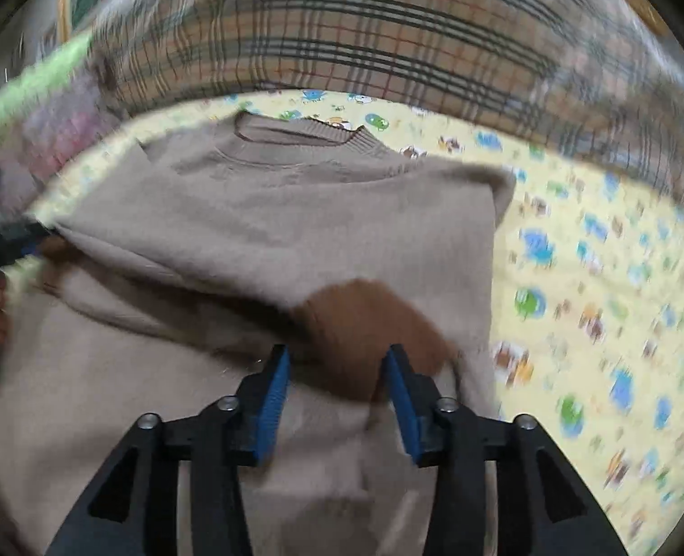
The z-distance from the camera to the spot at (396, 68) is 29 centimetres.
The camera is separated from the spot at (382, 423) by 12 centimetres.
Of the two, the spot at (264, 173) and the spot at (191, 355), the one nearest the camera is the spot at (191, 355).
